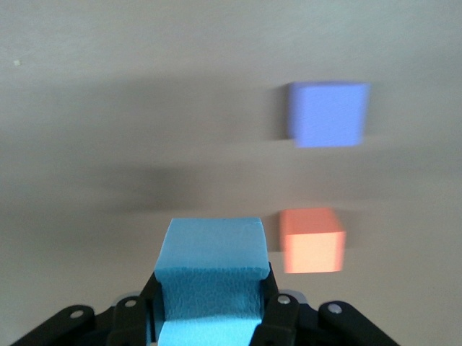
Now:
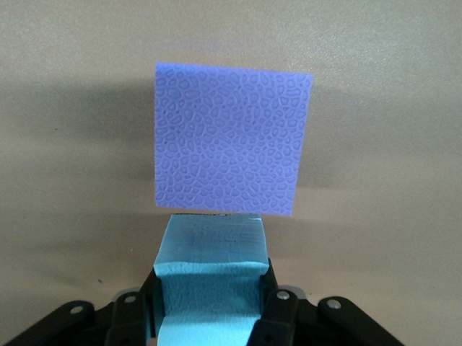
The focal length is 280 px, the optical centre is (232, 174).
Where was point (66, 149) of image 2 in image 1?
[232, 128]
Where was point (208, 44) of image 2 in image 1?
[307, 66]
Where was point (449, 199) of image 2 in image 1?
[439, 132]
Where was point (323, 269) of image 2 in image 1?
[370, 179]
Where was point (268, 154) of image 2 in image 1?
[351, 118]
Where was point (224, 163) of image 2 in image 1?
[333, 124]
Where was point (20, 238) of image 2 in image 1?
[204, 180]
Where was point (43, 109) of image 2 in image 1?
[221, 109]
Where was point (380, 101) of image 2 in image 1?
[397, 84]
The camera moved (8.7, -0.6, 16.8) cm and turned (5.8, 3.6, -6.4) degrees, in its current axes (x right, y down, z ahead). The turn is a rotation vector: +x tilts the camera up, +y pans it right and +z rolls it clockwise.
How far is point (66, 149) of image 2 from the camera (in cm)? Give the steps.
Match in image 1: (232, 128)
Lens distortion: small
Corrected for the turn = (232, 128) rotated by (-5.8, -3.6, 6.4) degrees = (218, 156)
Shift in x = 218 - 66 = 152 px
Pixels from centre = 218 - 232 = -14 px
Depth = (focal length * move right - pixels from centre * move ahead) / shift = (280 * 8.7 - (-14) * 16.8) / 152 = (2436 - (-235.2)) / 152 = 2671.2 / 152 = 17.6 cm
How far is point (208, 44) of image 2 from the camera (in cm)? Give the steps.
Match in image 1: (307, 66)
Lens distortion: small
Corrected for the turn = (307, 66) rotated by (-5.8, -3.6, 6.4) degrees = (296, 106)
Shift in x = 296 - 208 = 88 px
Pixels from centre = 296 - 232 = 64 px
Depth = (focal length * move right - pixels from centre * move ahead) / shift = (280 * 8.7 - 64 * 16.8) / 88 = (2436 - 1075.2) / 88 = 1360.8 / 88 = 15.5 cm
